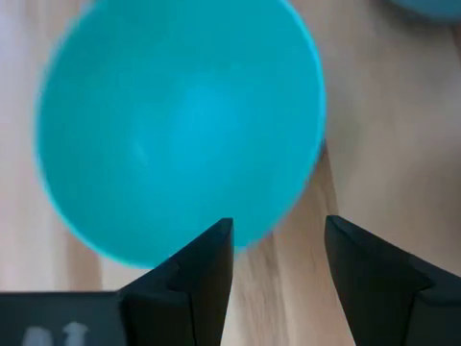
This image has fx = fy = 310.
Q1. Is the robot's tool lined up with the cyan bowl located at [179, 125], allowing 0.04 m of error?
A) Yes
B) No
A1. B) No

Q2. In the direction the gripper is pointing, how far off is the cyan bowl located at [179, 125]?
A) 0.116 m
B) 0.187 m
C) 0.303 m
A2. A) 0.116 m

